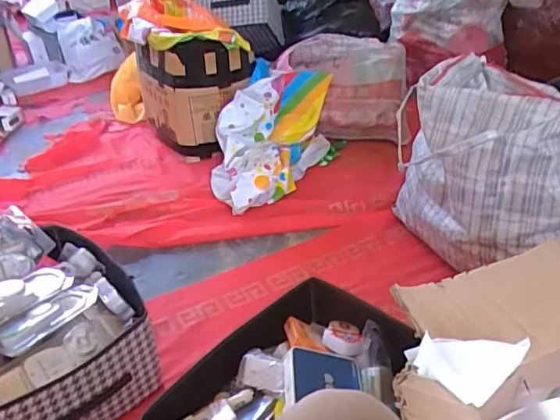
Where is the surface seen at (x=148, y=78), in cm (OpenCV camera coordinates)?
(-49.1, -49.0, 194.5)

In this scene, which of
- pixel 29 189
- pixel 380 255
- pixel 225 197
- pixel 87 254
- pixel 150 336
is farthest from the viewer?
pixel 29 189

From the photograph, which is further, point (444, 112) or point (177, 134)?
point (177, 134)

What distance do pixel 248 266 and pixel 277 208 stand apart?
0.796 feet

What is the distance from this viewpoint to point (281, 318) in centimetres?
94.8

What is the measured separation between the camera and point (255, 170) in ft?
4.871

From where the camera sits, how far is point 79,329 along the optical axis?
91.5 cm

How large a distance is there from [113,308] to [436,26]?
4.951 ft

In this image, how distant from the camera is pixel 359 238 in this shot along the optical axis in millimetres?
1401

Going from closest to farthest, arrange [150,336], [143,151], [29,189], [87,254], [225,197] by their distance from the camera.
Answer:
[150,336] → [87,254] → [225,197] → [29,189] → [143,151]

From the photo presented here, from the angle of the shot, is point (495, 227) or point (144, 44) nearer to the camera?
point (495, 227)

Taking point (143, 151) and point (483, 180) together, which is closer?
point (483, 180)

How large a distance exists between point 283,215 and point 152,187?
0.456 m

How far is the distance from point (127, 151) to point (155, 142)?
0.362 feet

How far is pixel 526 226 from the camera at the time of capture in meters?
1.013

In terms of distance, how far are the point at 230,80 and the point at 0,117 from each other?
1.090 metres

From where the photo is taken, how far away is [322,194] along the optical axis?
5.043ft

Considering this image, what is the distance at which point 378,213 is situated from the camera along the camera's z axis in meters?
1.492

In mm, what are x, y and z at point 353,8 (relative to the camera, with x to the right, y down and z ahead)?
(328, -902, 2334)

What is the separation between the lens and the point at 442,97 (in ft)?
3.312

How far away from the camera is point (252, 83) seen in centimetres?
178.9

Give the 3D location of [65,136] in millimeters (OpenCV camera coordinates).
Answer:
(-846, -292, 2067)

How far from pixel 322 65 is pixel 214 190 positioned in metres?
0.641
